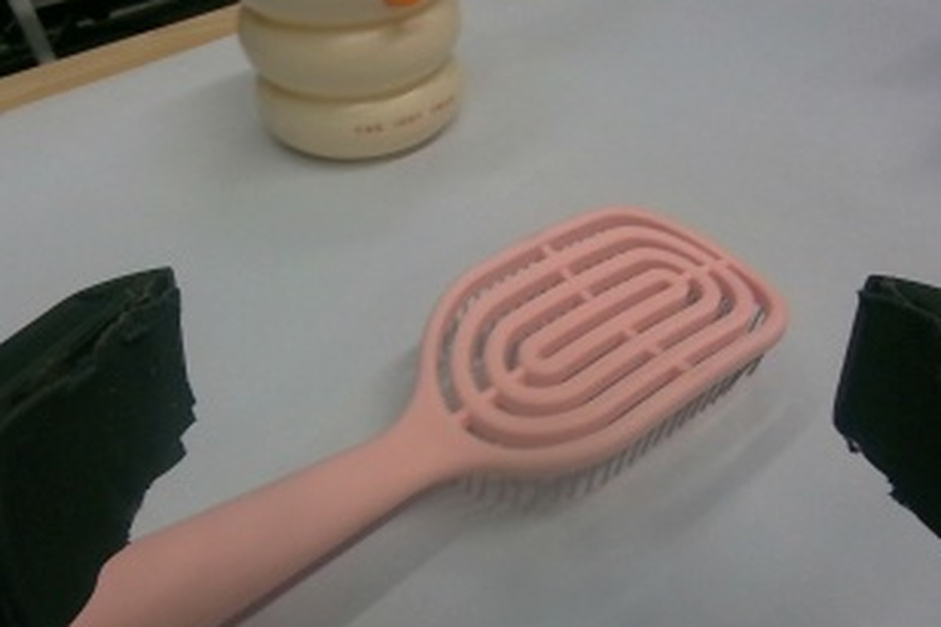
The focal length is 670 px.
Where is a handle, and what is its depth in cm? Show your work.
Position in the image: (200, 570)
Opposite edges: (237, 498), (276, 585)
Span in pixels = √((276 − 237)² + (585 − 498)²) = 95 px
Actual span ≈ 2.3 cm
Depth = focal length × actual span / span in pixels = 670 × 2.3 / 95 = 16.2 cm
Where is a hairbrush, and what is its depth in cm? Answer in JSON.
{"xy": [612, 322], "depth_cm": 19.4}
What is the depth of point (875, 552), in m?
0.175
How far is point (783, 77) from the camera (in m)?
0.360
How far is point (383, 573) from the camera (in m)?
0.176
